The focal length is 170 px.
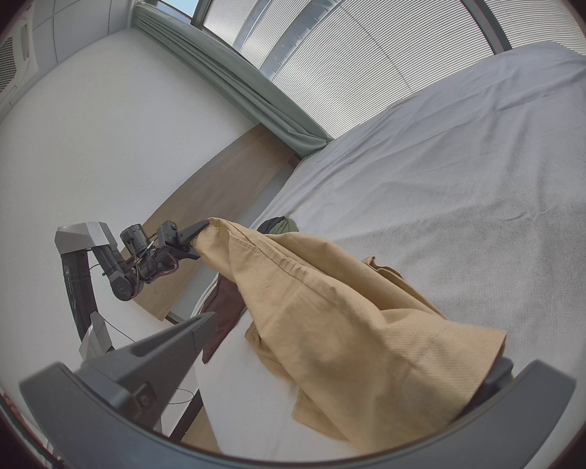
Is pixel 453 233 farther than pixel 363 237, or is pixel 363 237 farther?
pixel 363 237

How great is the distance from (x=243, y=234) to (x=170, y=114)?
4.334ft

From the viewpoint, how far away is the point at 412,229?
8.82 inches

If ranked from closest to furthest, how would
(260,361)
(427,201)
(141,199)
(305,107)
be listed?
(427,201) < (260,361) < (141,199) < (305,107)

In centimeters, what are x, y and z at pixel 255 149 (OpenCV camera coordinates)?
(-28.4, -63.2, 119.7)

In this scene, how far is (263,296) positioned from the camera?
194 millimetres

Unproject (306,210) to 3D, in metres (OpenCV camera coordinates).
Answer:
(0.046, -0.082, 0.585)

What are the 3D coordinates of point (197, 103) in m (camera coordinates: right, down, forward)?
(-0.739, -0.994, 1.019)

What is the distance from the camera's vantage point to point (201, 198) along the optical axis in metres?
0.951

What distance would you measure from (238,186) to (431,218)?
1085 millimetres

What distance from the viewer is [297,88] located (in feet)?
3.222

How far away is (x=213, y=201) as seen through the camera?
988 mm

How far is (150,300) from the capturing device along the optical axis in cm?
70.6

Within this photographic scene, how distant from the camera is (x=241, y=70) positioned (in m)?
0.905

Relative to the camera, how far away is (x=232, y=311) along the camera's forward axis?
0.443 metres

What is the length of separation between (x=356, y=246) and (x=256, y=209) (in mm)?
945

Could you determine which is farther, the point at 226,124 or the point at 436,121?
the point at 226,124

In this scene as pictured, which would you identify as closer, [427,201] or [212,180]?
[427,201]

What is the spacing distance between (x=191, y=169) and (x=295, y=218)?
82.4 centimetres

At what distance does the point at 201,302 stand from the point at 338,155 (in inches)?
37.68

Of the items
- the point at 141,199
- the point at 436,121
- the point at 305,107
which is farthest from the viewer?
the point at 305,107

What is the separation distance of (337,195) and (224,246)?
0.347 m

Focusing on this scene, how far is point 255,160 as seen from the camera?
1186 mm
